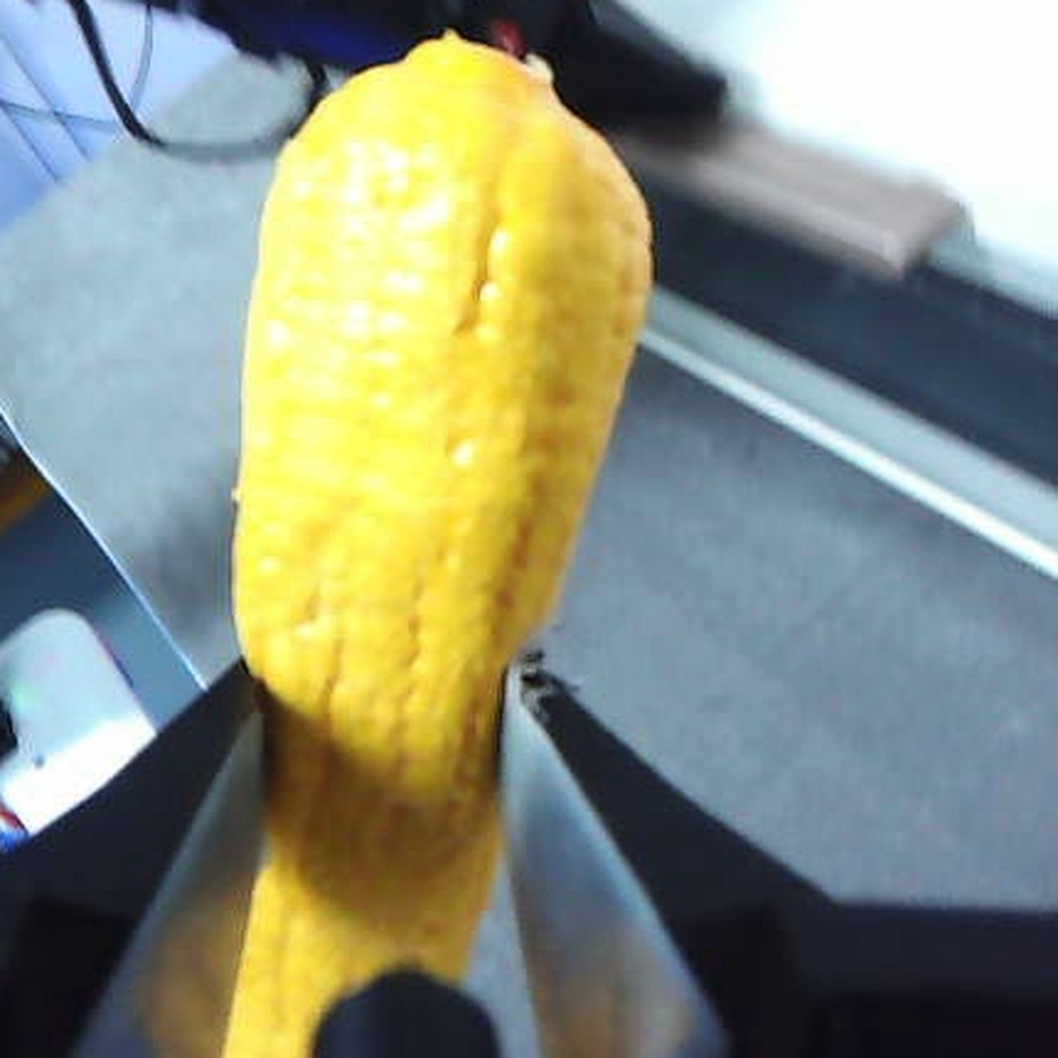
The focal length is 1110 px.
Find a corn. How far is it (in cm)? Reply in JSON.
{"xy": [431, 453], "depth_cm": 11.1}
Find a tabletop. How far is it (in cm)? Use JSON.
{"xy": [763, 601], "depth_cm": 45.5}
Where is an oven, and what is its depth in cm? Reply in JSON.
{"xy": [960, 367], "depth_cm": 36.1}
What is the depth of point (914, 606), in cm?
43.2
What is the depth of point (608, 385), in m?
0.114
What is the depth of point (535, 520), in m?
0.114
